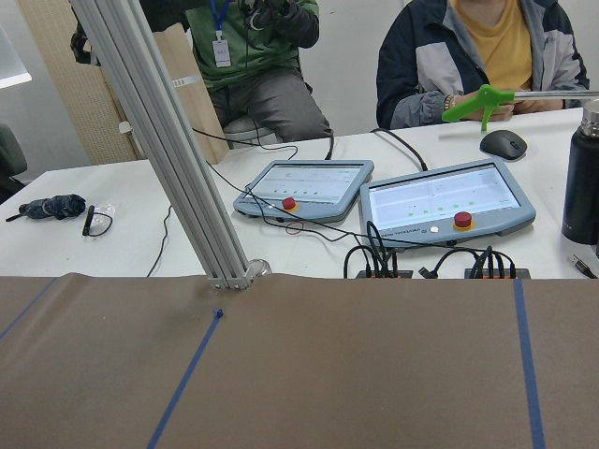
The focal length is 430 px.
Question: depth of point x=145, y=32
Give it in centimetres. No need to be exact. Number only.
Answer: 47

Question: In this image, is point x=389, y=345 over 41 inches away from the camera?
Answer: No.

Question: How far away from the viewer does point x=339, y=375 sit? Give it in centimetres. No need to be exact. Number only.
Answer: 50

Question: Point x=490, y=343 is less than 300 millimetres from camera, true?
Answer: No.

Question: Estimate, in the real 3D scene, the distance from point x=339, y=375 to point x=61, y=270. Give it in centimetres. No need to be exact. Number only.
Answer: 84

